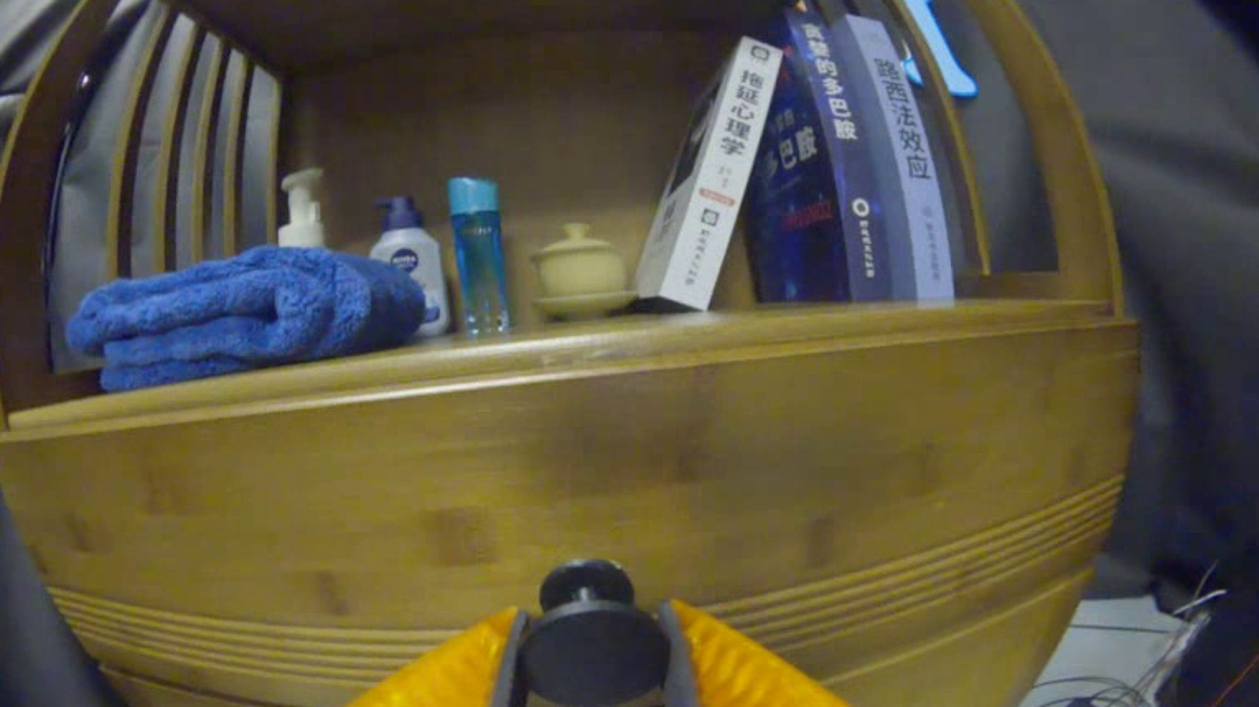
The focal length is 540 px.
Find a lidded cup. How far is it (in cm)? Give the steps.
Position in the image: (577, 274)
Edge pixels: (535, 281), (623, 260)
Span in the image = √((623 − 535)² + (281 − 260)²) = 90 px
Actual span ≈ 6.8 cm
Distance from the camera = focal length × actual span / span in the image = 540 × 6.8 / 90 = 40.8 cm
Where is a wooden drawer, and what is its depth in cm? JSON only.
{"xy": [585, 485], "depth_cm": 15.0}
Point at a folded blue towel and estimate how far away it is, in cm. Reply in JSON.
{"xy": [239, 313], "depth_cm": 19.6}
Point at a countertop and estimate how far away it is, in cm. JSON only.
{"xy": [847, 323], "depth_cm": 15.2}
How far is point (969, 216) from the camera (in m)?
0.260
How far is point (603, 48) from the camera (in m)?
0.450
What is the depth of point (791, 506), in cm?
15.6
